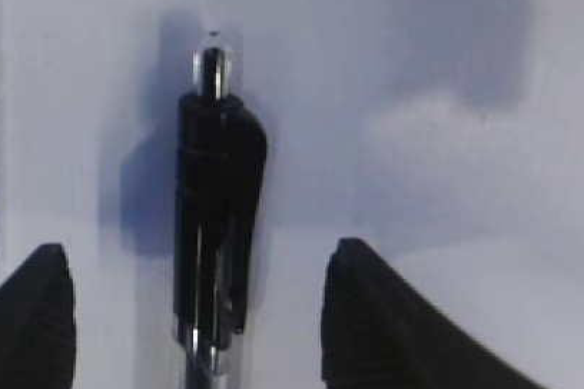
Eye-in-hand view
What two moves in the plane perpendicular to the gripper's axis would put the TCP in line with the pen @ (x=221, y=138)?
right: 5 millimetres / up: 20 millimetres
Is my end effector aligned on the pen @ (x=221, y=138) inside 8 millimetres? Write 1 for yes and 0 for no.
0
